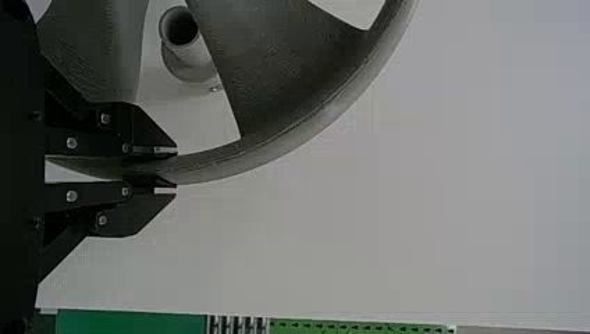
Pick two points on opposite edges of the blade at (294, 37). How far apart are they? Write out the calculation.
Actual size ≈ 6.8 cm
Edge pixels: (219, 69), (339, 19)
Apparent size = √((339 - 219)² + (69 - 19)²) = 130 px
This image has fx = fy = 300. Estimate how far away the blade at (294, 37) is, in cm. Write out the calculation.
Distance from the camera = focal length × actual size / apparent size = 300 × 6.8 / 130 = 15.7 cm
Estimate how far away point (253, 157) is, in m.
0.137
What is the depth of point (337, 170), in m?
0.368
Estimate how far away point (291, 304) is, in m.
0.363
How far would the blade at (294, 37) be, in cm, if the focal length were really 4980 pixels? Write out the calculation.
Distance from the camera = focal length × actual size / apparent size = 4980 × 6.8 / 130 = 260.5 cm
